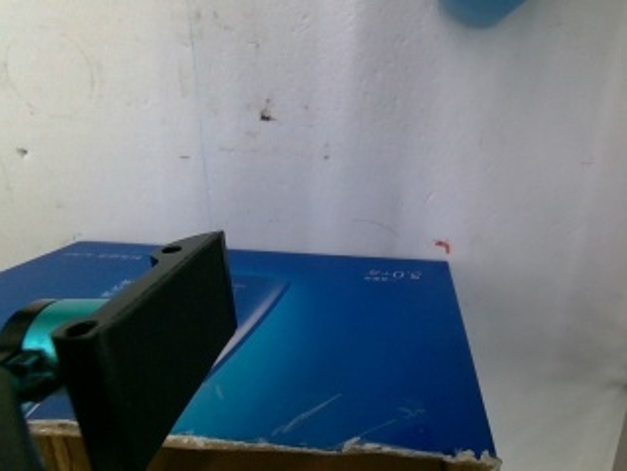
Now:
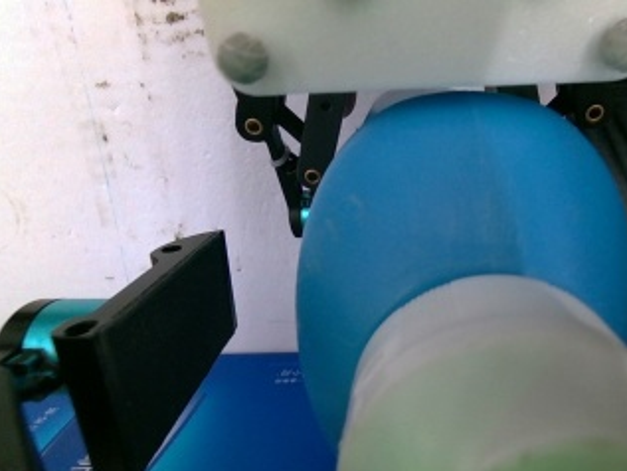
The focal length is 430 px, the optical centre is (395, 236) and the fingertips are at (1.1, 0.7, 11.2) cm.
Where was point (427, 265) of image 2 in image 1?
out of view
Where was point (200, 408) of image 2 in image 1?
[280, 304]
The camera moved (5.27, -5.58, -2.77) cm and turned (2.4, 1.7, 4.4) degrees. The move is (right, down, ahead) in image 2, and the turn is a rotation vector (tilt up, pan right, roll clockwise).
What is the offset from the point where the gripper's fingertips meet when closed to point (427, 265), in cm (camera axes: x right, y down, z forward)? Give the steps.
Match in image 1: out of view, so can't triangulate
Estimated depth ≈ 8.1 cm
Right of the camera = (x − centre x) × depth ÷ focal length = (427 − 395) × 8.1 ÷ 430 = 0.6 cm
Down from the camera = (y − centre y) × depth ÷ focal length = (265 − 236) × 8.1 ÷ 430 = 0.5 cm
Offset = (right, down, depth) − fingertips = (0.6, 0.5, 8.1) − (1.1, 0.7, 11.2) = (-0.5, -0.2, -3.1) cm
Between the fingers? maybe
